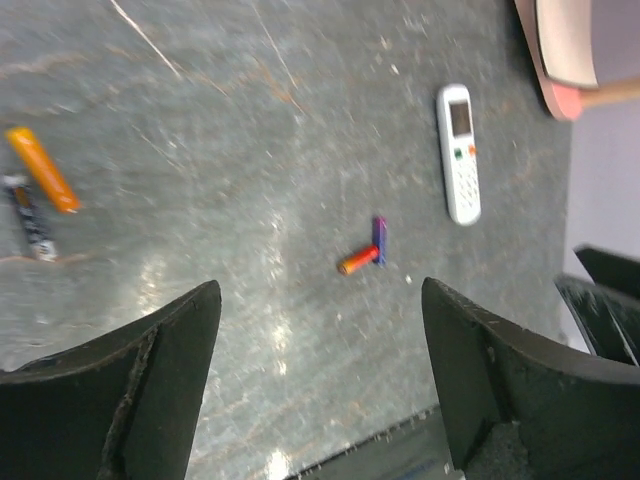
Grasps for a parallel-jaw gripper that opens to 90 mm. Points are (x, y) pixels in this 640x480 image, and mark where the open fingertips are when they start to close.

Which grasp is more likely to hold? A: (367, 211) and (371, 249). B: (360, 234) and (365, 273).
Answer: B

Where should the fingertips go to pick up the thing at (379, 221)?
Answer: [[359, 236], [361, 274]]

